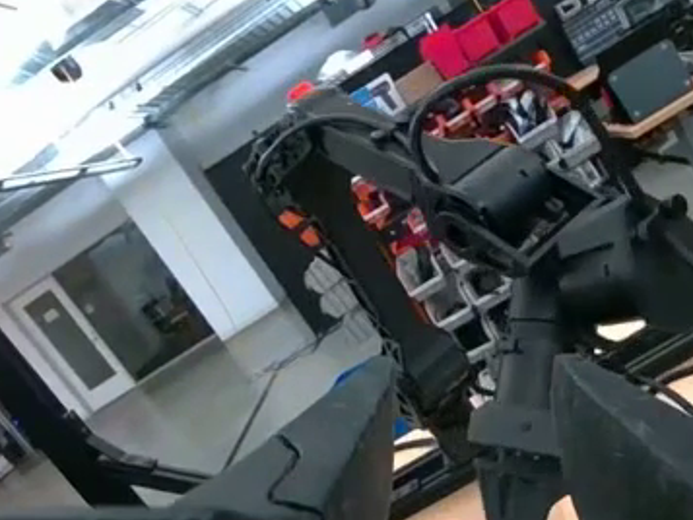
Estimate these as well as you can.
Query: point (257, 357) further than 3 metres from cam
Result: yep
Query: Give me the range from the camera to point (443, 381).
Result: Along the camera's viewing axis, point (443, 381) is 0.63 metres out.
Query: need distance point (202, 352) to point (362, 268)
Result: distance from point (202, 352) to point (362, 268) is roughly 5.33 metres
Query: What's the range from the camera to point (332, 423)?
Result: In this image, the depth of point (332, 423) is roughly 0.08 metres.
